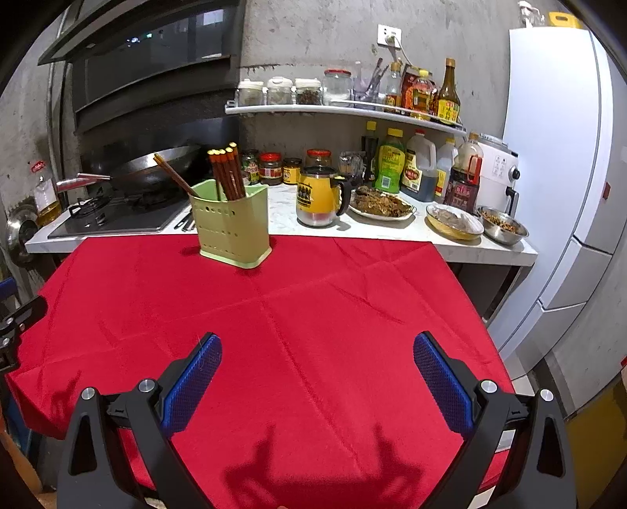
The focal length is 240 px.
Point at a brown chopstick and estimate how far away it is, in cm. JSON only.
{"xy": [157, 157], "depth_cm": 29.3}
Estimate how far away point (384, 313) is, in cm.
35.3
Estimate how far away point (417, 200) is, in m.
0.790
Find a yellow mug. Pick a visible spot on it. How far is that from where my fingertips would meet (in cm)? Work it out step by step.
Where the fingertips would meet: at (318, 333), depth ≈ 12.9 cm
Yellow mug: at (321, 190), depth ≈ 50.3 cm
Forward = object depth - fingertip depth = 50.3 - 12.9 = 37.4 cm
Right of the fingertips ≈ 1.0 cm
Down from the fingertips ≈ -20.4 cm
Distance = √(forward² + right² + down²) = √(37.4² + 1.0² + (-20.4)²) = 42.6 cm
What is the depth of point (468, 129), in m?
0.714
